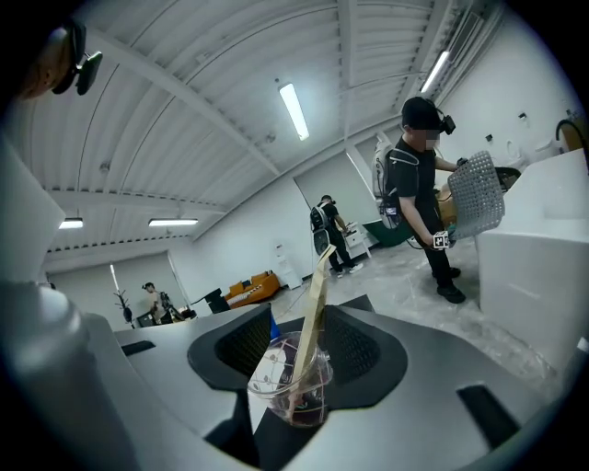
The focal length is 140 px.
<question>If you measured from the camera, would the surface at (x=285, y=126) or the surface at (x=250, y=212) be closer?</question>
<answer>The surface at (x=285, y=126).</answer>
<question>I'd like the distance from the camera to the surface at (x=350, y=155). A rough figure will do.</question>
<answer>10 ft.</answer>
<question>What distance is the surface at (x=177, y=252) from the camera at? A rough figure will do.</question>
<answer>12 ft.</answer>
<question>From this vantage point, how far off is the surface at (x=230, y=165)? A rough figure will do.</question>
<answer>8 ft.</answer>
